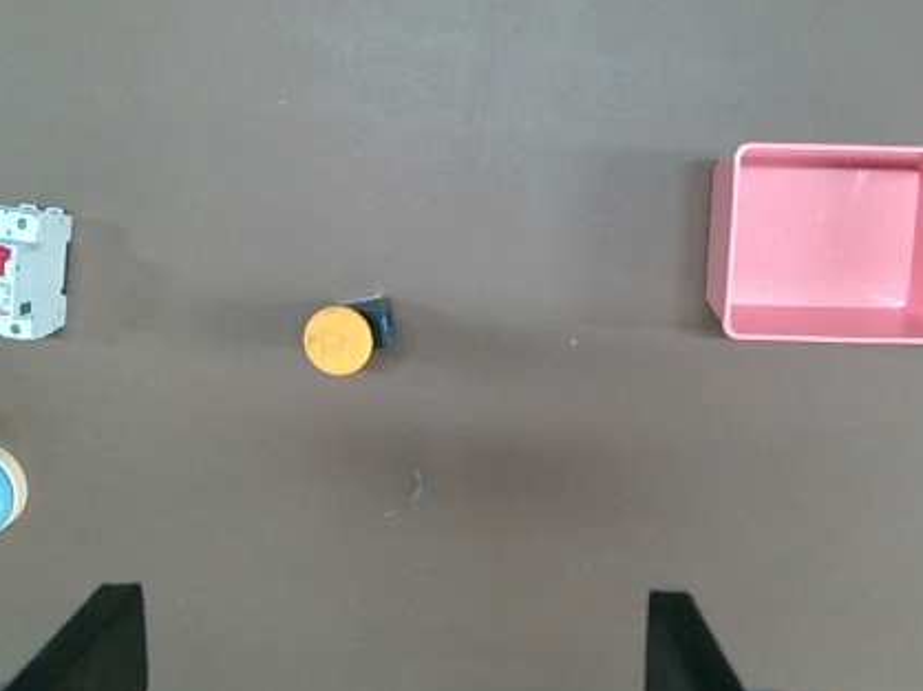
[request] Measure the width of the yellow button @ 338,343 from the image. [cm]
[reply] 4.0 centimeters
